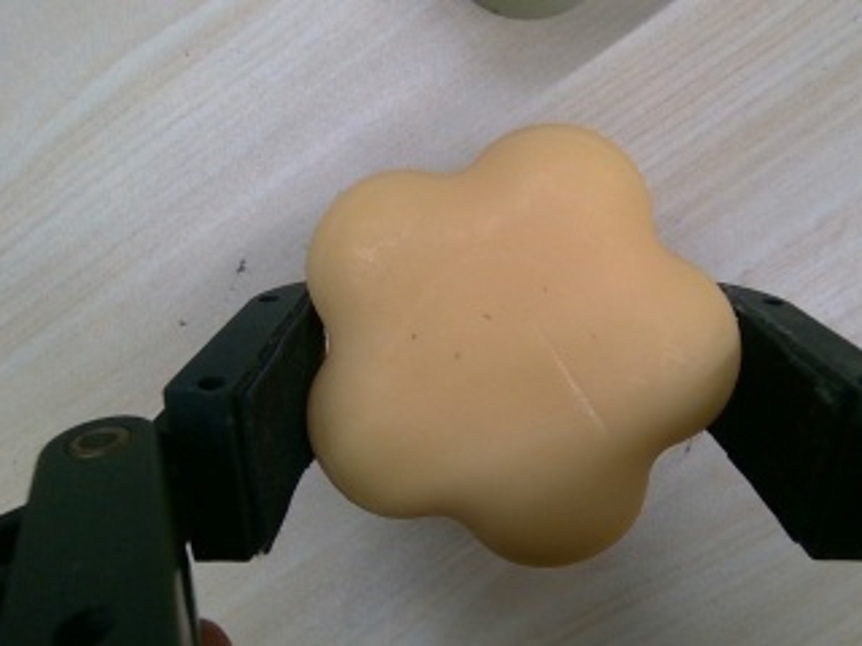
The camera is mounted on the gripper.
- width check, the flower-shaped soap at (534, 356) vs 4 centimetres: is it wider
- Yep
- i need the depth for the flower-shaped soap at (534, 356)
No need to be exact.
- Approx. 8 centimetres
